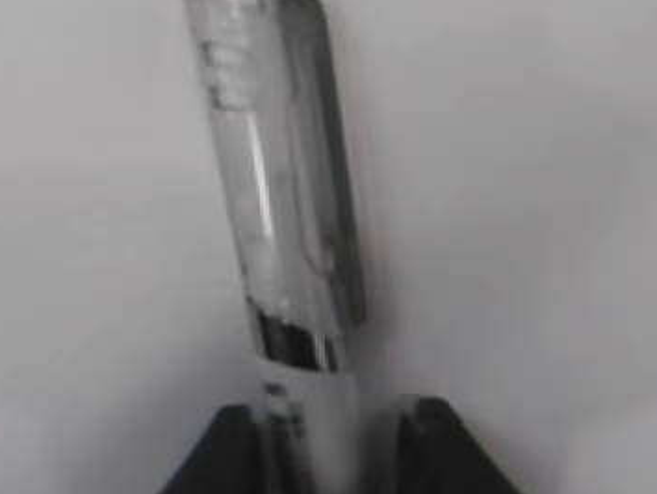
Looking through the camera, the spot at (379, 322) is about 0.12 meters away.
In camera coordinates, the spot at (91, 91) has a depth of 0.12 meters.
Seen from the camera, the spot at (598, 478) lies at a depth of 0.12 meters.
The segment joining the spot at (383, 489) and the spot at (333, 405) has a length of 0.02 meters.
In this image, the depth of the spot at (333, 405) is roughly 0.10 meters.
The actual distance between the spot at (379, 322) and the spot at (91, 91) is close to 0.05 meters.
